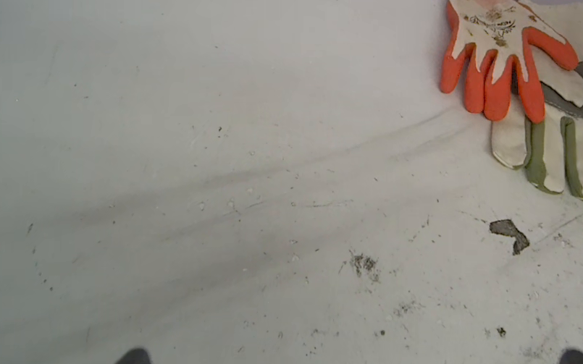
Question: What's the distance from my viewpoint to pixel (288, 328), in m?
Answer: 0.311 meters

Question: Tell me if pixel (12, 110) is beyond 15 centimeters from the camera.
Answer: yep

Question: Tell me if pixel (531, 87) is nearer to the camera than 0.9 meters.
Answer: yep

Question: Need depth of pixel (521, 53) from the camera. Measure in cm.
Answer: 43.8 centimeters

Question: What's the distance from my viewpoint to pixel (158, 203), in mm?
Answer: 341 millimeters

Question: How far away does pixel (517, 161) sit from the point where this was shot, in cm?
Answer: 38.9 centimeters

